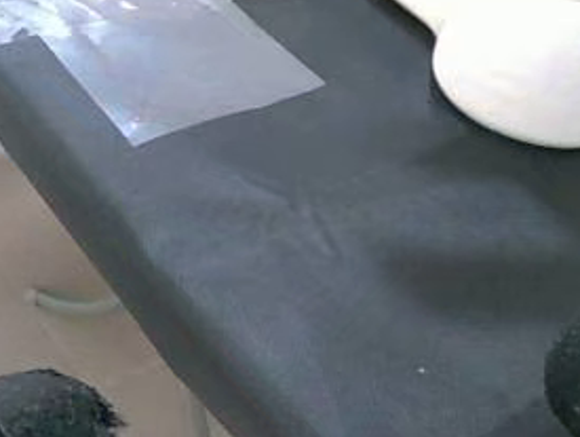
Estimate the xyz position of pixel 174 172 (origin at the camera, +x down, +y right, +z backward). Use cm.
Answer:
(-1.0, -2.5, -19.0)

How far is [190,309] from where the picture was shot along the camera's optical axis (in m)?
0.162

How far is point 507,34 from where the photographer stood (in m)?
0.197

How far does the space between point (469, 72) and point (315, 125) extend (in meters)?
0.039

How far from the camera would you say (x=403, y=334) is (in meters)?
0.161

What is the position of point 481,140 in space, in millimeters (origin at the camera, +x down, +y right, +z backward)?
(-19, 47, -211)

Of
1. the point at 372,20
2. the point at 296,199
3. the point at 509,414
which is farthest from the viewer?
the point at 372,20

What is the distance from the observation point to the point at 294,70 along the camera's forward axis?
225 millimetres

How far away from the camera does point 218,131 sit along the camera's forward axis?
7.97 inches

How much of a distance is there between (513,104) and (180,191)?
80mm

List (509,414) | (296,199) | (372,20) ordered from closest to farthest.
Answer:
(509,414)
(296,199)
(372,20)

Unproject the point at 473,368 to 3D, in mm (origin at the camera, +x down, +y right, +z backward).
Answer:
(28, 34, -157)

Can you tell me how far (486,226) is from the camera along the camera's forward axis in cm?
18.6

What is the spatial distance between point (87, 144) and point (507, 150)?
0.098 meters

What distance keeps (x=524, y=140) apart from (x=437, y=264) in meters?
0.050

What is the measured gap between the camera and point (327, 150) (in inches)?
7.98

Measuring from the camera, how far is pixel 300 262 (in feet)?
0.569

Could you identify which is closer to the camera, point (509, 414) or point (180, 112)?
point (509, 414)

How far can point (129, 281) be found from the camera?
17.4 centimetres

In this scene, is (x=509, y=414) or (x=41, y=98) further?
(x=41, y=98)

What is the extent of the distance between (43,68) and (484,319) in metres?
0.123

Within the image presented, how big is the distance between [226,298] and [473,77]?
87mm
